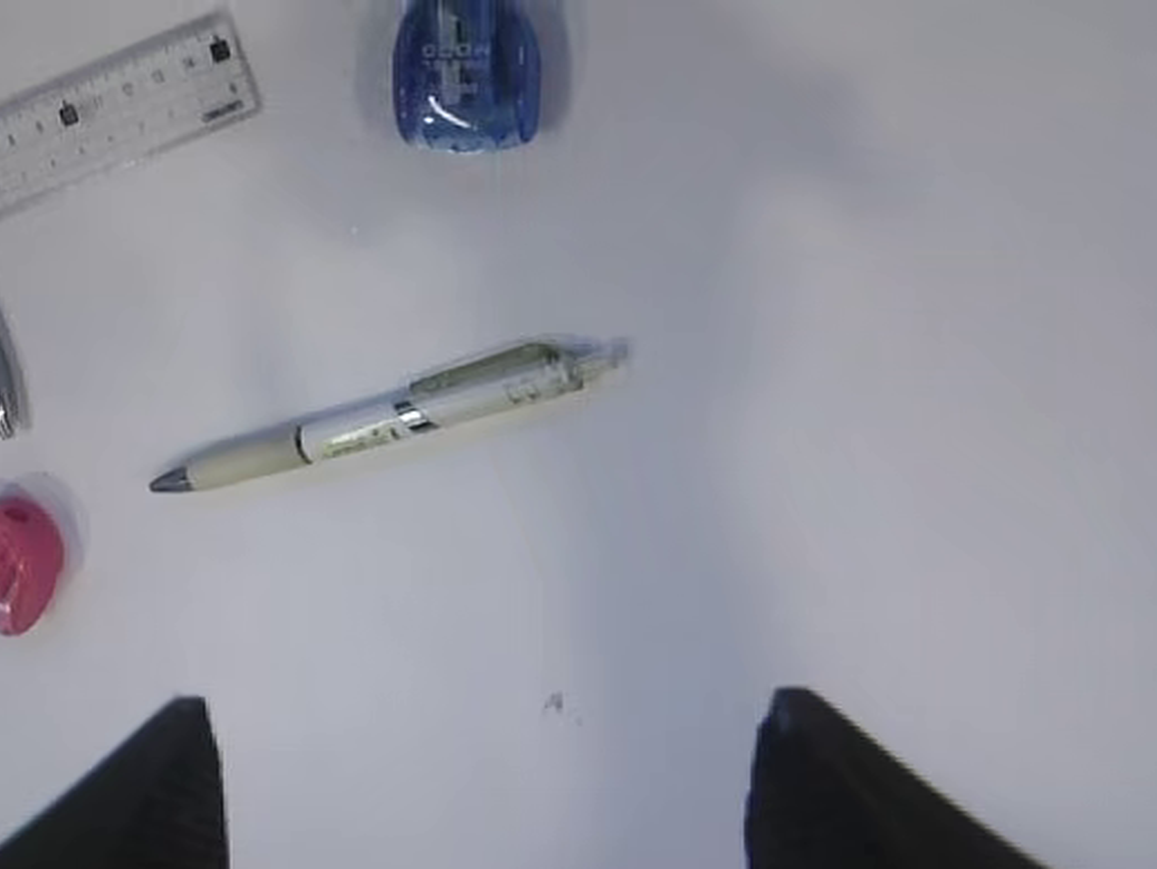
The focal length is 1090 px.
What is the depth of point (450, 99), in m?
0.28
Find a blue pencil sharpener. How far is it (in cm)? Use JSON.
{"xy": [467, 54], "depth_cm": 27.4}
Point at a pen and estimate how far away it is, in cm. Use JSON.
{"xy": [526, 374], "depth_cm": 29.6}
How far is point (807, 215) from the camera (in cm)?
27.7
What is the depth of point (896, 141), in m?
0.27
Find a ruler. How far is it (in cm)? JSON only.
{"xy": [175, 88], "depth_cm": 31.6}
